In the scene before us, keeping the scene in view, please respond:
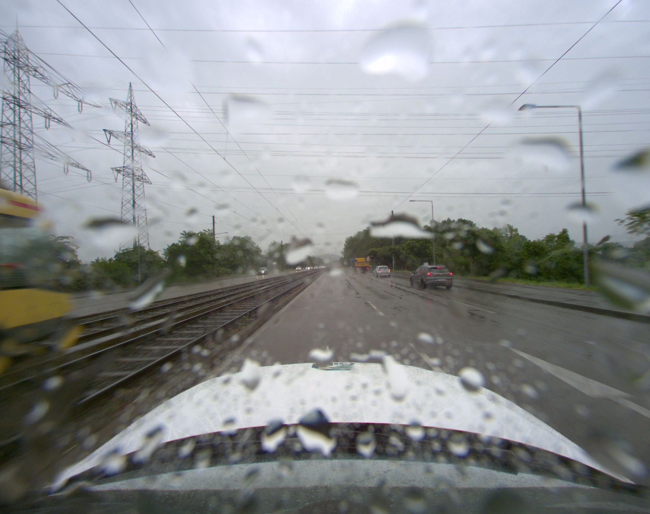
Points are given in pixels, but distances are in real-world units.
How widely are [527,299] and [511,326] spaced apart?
6042 mm

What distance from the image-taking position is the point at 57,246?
533cm

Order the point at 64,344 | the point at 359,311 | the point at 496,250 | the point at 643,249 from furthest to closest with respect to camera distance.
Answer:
the point at 496,250, the point at 643,249, the point at 359,311, the point at 64,344

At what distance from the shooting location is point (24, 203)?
4794 millimetres

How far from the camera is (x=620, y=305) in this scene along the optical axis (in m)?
7.82

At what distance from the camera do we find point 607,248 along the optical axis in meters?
14.7

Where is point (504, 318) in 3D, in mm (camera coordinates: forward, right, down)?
(7044, 4919, 1667)

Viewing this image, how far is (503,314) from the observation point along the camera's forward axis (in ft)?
24.9

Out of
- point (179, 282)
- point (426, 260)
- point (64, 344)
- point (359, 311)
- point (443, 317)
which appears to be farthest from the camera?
point (179, 282)

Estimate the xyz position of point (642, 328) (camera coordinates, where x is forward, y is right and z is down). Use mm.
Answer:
(5683, 7089, 1563)

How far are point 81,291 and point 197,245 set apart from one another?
38429 mm

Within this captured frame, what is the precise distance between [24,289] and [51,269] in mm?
695

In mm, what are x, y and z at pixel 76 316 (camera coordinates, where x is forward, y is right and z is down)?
(5713, -5358, 1274)

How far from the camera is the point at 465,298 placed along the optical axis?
1120 cm

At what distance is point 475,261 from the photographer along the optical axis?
27183mm

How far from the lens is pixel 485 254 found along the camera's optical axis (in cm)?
2391

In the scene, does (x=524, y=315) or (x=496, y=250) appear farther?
(x=496, y=250)

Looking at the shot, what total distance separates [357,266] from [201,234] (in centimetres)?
2863

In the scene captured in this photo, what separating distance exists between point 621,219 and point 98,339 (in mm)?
18001

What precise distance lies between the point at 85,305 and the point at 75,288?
1.53ft

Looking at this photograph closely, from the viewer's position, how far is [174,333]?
274 inches

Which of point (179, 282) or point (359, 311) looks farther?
point (179, 282)

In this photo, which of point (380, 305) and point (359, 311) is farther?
point (380, 305)
